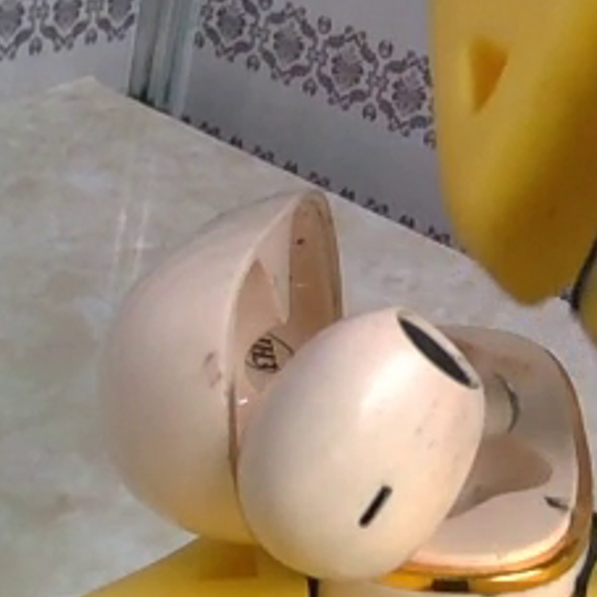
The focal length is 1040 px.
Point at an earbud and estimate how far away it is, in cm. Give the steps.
Pixel: (358, 453)
Opposite edges: (278, 559), (443, 338)
Size in the image = sqrt((443 - 278)^2 + (559 - 338)^2) = 276 px
Actual size ≈ 1.9 cm
Distance from the camera = focal length * actual size / size in the image = 1040 * 1.9 / 276 = 7.2 cm
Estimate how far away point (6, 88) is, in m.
0.80
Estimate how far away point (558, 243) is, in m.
0.09
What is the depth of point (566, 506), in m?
0.08
